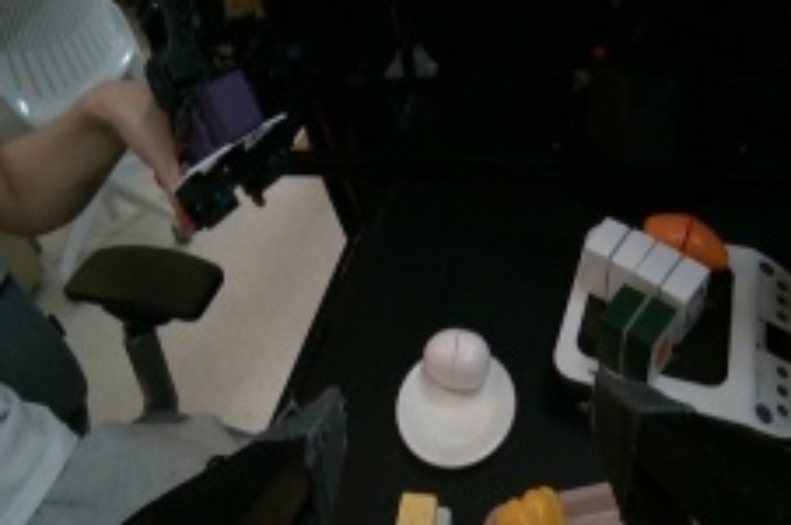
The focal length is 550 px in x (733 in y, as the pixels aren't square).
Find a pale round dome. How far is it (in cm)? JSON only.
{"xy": [449, 362], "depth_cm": 44.7}
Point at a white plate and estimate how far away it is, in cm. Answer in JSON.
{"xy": [449, 425], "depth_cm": 44.2}
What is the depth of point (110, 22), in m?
1.660
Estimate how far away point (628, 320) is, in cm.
40.5
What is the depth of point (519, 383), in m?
0.466
